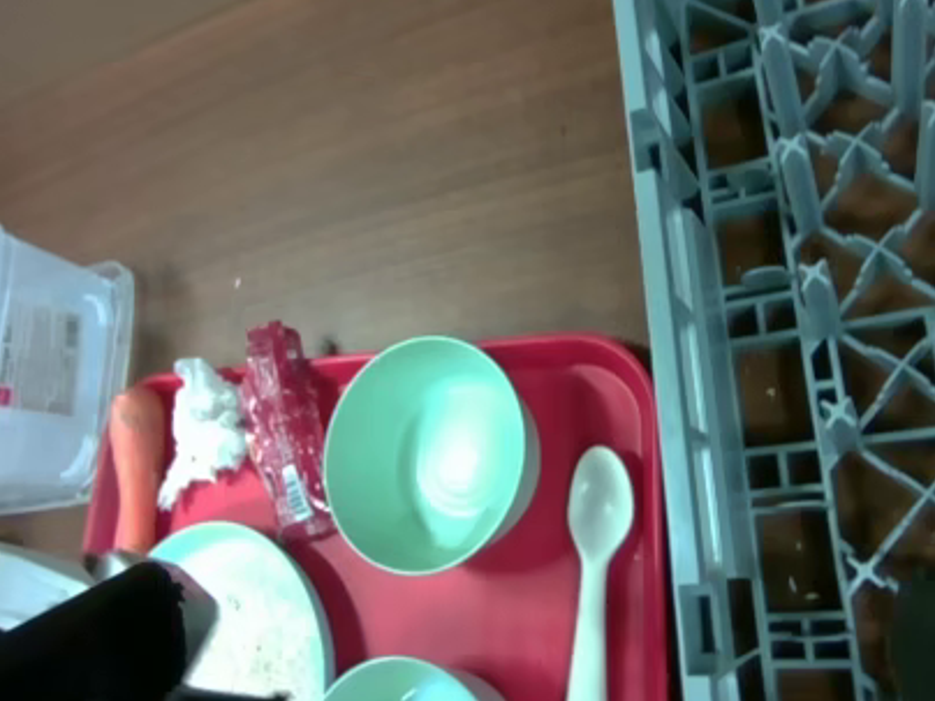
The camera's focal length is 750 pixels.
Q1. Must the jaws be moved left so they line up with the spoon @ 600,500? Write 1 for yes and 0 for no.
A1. 0

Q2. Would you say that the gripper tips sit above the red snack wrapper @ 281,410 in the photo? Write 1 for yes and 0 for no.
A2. 0

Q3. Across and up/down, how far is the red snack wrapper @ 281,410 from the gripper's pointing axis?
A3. left by 15.3 cm, down by 15.8 cm

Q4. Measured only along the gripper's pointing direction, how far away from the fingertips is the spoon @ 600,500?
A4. 23.4 cm

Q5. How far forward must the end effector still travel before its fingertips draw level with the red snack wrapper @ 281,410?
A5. 31.2 cm

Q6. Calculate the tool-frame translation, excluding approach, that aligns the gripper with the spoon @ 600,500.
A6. right by 3.1 cm, down by 16.3 cm

